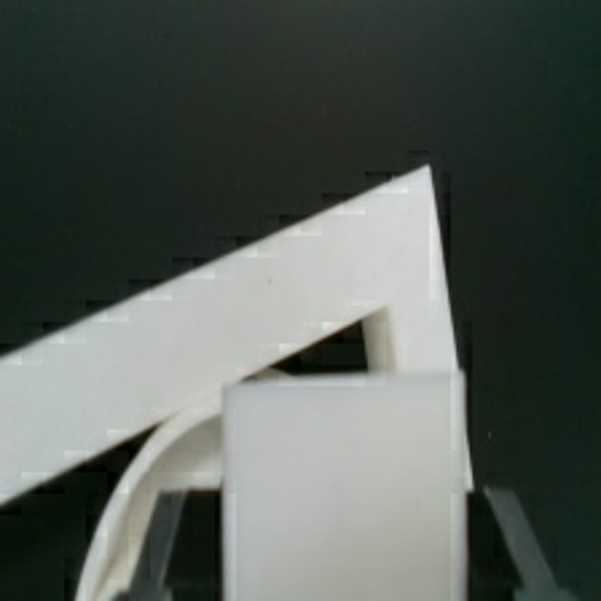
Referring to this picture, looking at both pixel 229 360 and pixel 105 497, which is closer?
pixel 229 360

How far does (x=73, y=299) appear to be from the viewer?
140 mm

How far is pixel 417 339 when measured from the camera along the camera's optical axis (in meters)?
0.133

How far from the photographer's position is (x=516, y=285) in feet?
0.566

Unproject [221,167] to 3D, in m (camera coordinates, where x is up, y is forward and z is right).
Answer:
(0.025, 0.148, -0.029)

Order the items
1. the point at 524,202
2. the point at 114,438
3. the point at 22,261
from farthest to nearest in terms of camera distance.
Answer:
the point at 524,202
the point at 22,261
the point at 114,438

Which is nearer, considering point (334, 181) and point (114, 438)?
point (114, 438)

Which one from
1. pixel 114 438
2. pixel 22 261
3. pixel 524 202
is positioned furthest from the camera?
pixel 524 202

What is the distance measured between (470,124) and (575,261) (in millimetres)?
58

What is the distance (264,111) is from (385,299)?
58mm

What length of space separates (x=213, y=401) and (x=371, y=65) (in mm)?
90

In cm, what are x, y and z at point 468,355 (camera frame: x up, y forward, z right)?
(-1.3, 17.0, 6.5)

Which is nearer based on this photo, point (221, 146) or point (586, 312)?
point (221, 146)

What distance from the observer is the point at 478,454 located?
172 mm

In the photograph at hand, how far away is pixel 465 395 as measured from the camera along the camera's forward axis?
17.0cm

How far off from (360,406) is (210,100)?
0.322 feet

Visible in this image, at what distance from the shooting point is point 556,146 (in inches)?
6.85

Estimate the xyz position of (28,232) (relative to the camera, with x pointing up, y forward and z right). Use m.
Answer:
(0.012, 0.137, -0.089)

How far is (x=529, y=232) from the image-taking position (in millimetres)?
173

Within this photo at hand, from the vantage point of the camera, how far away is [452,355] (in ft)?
0.444

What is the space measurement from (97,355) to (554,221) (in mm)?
171

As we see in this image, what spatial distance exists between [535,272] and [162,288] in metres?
0.145

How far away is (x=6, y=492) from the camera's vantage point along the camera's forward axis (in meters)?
0.112
